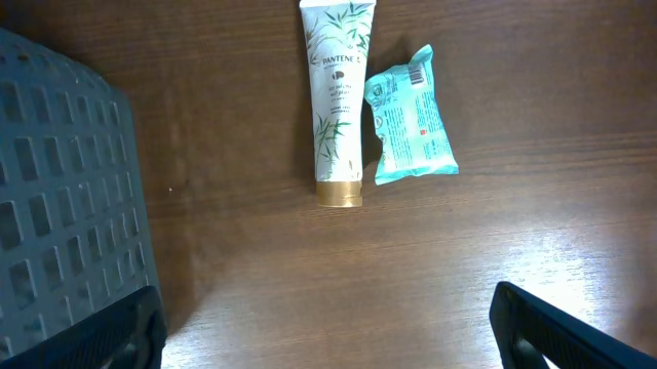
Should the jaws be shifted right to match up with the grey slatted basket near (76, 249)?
No

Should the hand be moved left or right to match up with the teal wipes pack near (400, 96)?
Right

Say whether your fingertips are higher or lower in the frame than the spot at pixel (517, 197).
Lower

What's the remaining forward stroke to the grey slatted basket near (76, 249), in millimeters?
~126mm

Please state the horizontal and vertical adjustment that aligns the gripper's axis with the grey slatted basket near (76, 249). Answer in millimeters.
186mm left and 78mm down

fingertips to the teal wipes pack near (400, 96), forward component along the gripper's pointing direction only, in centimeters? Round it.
~27cm

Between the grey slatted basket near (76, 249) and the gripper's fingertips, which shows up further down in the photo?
The gripper's fingertips

